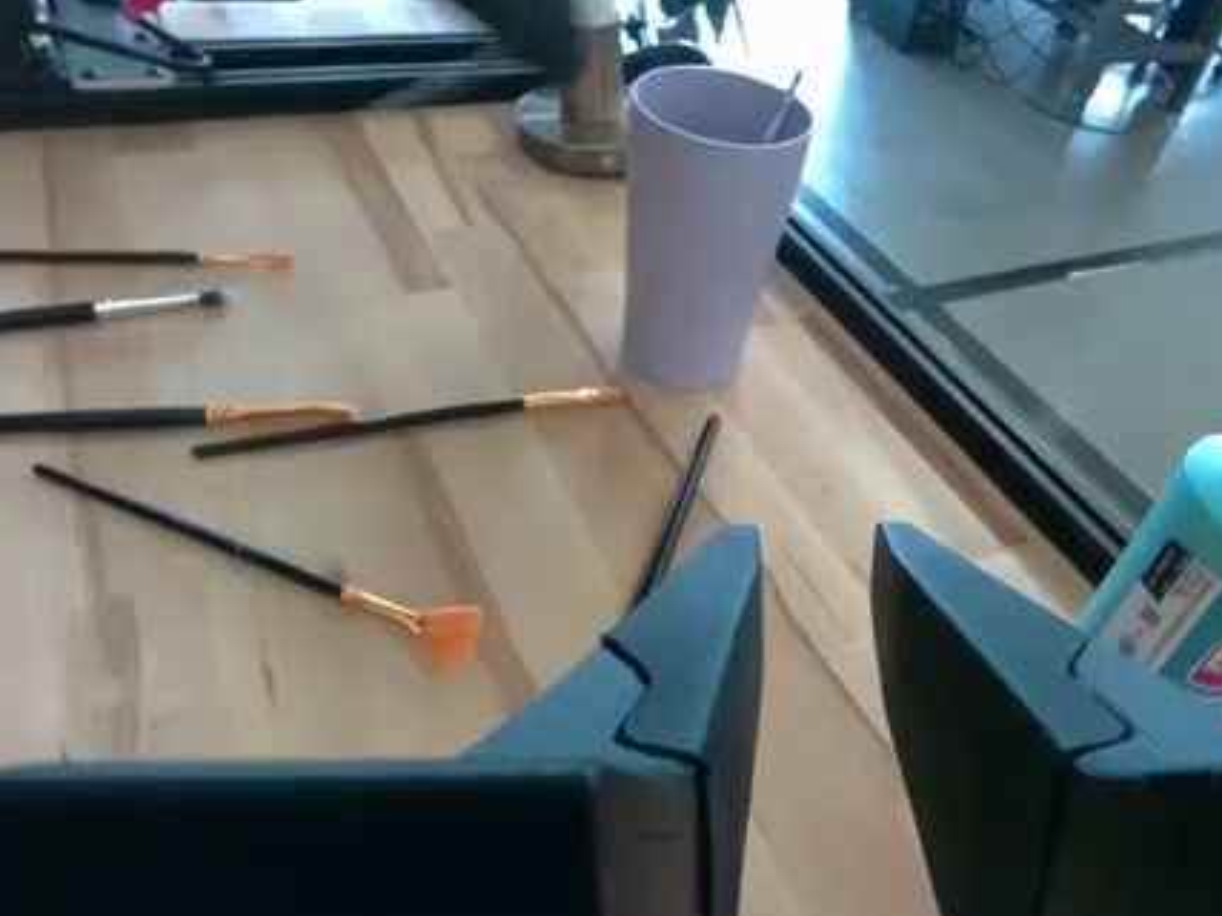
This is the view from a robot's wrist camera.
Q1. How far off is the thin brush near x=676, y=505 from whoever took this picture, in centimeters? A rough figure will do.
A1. About 38 centimeters from the camera.

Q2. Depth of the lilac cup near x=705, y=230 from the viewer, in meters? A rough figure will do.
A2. I'd estimate 0.38 meters.

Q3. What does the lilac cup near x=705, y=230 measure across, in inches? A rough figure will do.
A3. Close to 3 inches.

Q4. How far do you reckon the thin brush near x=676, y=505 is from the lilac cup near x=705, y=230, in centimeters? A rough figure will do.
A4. Around 11 centimeters, point to point.

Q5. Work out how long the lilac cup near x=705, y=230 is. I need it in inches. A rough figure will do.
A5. That's around 6 inches.

